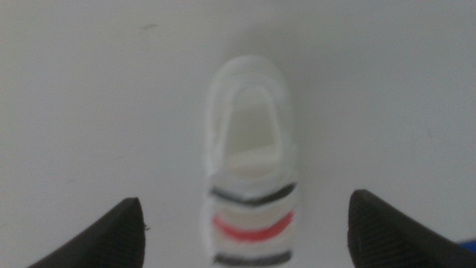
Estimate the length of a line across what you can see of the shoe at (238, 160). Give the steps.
Real size: about 5.3 cm
Opposite edges: (205, 160), (294, 161)
Apparent size = sqrt((294 - 205)^2 + (161 - 160)^2) = 89 px
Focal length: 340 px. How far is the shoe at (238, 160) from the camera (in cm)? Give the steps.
Depth = focal length * real size / apparent size = 340 * 5.3 / 89 = 20.2 cm
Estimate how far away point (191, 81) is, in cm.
19.2
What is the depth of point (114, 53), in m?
0.191
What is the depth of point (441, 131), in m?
0.198
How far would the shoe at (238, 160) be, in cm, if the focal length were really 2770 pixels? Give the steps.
Depth = focal length * real size / apparent size = 2770 * 5.3 / 89 = 165.0 cm
